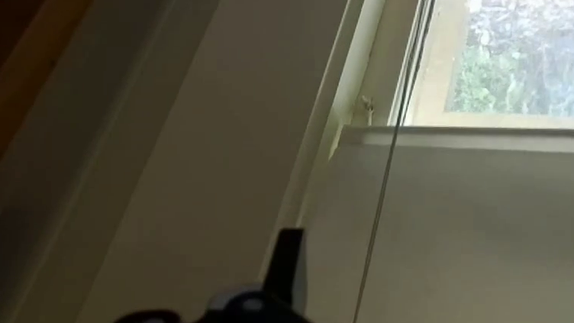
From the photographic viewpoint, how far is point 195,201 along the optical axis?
47.7 centimetres

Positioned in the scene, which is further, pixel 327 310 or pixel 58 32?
pixel 58 32

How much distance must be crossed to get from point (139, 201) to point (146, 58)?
19.0 cm

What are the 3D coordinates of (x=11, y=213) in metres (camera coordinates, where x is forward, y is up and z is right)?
(0.567, -0.050, -0.259)

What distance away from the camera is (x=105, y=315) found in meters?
0.446

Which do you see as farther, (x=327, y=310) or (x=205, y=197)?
(x=205, y=197)

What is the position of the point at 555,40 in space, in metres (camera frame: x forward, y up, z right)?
(0.535, 0.121, 0.267)

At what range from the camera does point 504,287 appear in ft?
1.168

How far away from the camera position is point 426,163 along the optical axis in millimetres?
437

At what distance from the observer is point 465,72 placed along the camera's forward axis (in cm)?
54.3

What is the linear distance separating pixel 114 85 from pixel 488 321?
0.451m

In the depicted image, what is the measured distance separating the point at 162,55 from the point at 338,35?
0.203m

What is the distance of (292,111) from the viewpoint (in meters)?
0.487

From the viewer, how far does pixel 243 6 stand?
0.584 meters

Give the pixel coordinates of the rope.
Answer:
(382,198)

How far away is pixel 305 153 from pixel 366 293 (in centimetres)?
13.1

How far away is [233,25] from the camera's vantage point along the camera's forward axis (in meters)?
0.574

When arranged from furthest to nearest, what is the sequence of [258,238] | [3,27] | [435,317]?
[3,27]
[258,238]
[435,317]
